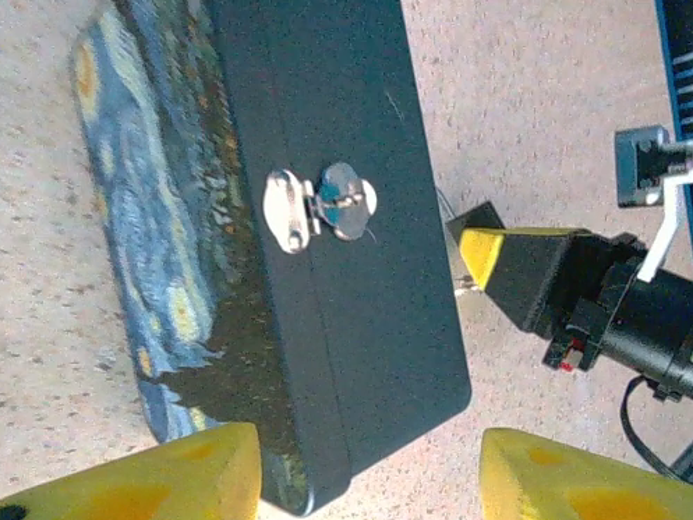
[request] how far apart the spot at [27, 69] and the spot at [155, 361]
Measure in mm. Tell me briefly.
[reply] approx 132 millimetres
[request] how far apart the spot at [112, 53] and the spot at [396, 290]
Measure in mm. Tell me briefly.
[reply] approx 132 millimetres
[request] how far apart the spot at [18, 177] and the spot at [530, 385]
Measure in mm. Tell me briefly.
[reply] approx 365 millimetres
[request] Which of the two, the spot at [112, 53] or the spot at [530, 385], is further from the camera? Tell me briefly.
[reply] I'd go with the spot at [530, 385].
